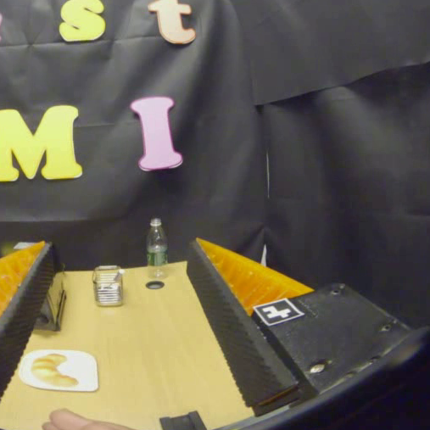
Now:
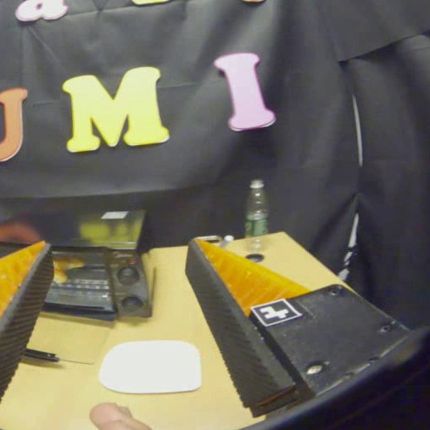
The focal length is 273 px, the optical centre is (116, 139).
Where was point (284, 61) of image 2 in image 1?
[200, 105]
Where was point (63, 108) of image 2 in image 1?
out of view
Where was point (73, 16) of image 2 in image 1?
[4, 48]
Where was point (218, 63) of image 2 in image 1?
[134, 105]
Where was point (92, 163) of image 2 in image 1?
[12, 192]
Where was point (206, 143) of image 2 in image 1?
[116, 181]
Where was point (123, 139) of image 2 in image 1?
[40, 172]
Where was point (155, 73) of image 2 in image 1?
[74, 112]
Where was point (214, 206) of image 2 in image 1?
[121, 237]
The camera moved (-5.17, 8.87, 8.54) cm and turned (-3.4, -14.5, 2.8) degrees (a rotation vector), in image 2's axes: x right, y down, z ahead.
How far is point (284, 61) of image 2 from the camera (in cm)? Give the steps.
In image 1: (200, 105)
Lens distortion: too large to triangulate
Depth ≈ 82.9 cm
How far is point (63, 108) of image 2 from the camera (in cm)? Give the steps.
In image 1: out of view, so can't triangulate
Depth ≈ 100.1 cm
